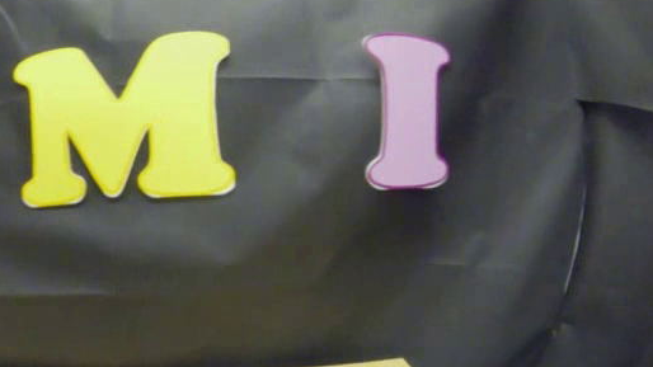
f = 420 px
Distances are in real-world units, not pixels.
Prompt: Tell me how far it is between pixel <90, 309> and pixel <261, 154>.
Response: 0.402 metres

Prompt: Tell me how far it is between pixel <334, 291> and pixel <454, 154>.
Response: 0.346 metres

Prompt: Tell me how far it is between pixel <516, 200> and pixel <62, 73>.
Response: 0.829 metres

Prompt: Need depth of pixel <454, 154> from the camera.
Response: 0.702 metres

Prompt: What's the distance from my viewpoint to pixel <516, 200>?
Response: 0.749 metres

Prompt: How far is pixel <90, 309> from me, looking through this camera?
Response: 0.555 metres

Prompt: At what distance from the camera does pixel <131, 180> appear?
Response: 0.563 metres

